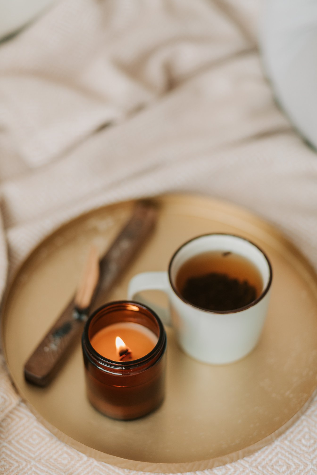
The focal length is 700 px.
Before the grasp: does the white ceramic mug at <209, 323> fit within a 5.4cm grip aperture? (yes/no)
No
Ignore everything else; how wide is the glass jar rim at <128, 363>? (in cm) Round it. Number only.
7
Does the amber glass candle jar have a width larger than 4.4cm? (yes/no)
Yes
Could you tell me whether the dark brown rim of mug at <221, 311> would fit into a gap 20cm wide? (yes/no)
Yes
